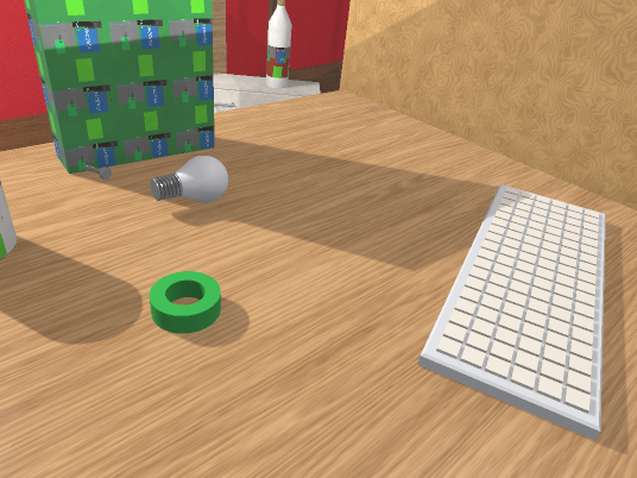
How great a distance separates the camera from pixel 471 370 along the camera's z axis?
37.2 cm

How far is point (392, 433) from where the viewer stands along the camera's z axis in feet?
1.098

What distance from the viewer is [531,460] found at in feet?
1.076

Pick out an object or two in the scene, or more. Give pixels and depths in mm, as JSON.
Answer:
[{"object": "bulb", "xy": [193, 181], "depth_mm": 530}, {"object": "keyboard", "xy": [529, 310], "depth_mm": 433}]

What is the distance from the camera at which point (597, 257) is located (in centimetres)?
52.5

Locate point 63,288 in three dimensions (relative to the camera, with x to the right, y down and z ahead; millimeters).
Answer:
(-219, 42, 422)

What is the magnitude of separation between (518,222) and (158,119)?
17.86 inches

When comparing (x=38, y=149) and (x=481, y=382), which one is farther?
(x=38, y=149)

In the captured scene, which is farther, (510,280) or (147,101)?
(147,101)

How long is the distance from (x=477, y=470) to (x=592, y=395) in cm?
11.4

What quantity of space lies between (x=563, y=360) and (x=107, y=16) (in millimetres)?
555

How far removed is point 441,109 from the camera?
2.740 ft

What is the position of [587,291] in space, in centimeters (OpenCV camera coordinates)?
(25.4, 5.0, 46.6)

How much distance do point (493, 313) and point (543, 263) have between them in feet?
0.371

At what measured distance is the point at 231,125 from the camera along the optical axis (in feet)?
2.523

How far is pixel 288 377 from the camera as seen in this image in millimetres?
366

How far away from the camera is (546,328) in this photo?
42.0cm
